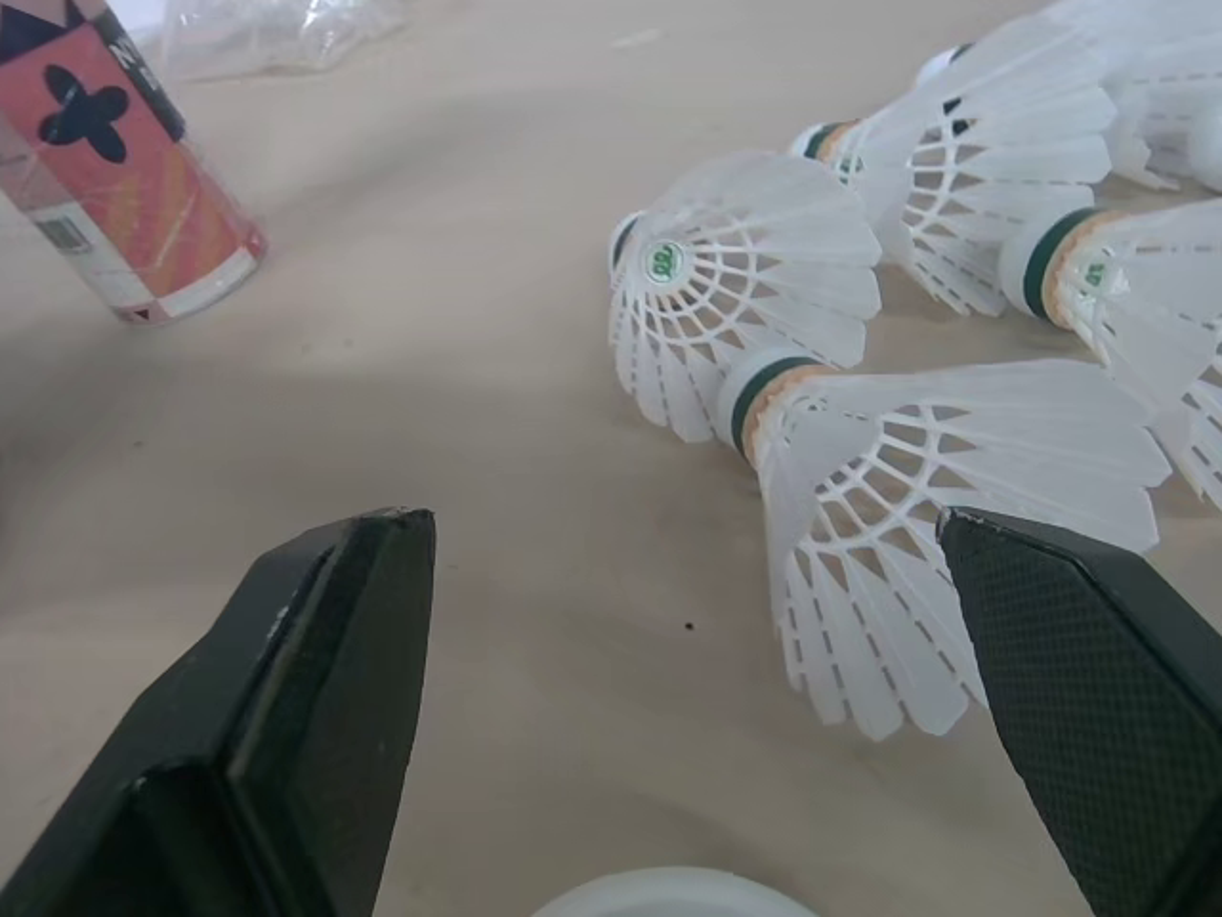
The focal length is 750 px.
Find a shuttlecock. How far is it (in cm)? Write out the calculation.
Pixel: (753, 256)
Edges: (613, 350), (866, 220)
Size in pixels = √((866 − 613)² + (350 − 220)²) = 284 px
Physical size ≈ 6.5 cm
Depth = focal length × physical size ÷ size in pixels = 750 × 6.5 ÷ 284 = 17.2 cm
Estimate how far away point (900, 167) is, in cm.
18.6
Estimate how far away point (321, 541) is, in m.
0.077
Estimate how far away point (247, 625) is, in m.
0.064
